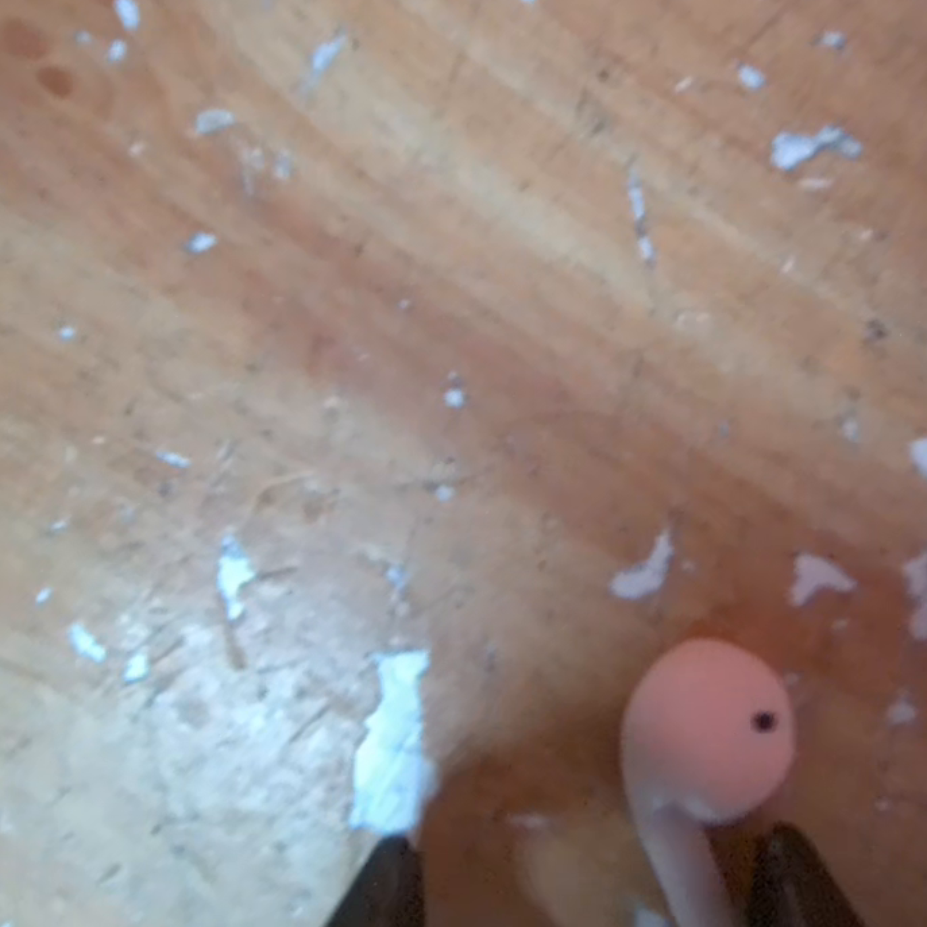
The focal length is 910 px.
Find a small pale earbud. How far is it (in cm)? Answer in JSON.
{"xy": [706, 721], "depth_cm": 9.3}
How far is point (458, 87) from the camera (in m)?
0.095
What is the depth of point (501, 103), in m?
0.095
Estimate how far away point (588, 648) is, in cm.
9.7
